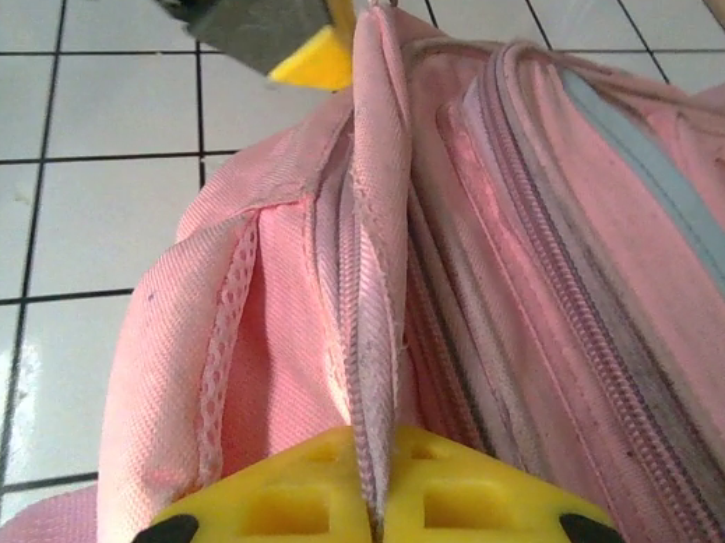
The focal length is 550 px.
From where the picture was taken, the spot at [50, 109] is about 370 millimetres away.
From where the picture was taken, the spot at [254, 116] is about 393 millimetres away.
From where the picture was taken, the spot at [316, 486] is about 72 millimetres away.
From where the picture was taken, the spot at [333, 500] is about 69 millimetres away.
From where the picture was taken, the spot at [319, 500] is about 71 millimetres away.
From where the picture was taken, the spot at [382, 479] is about 70 millimetres away.
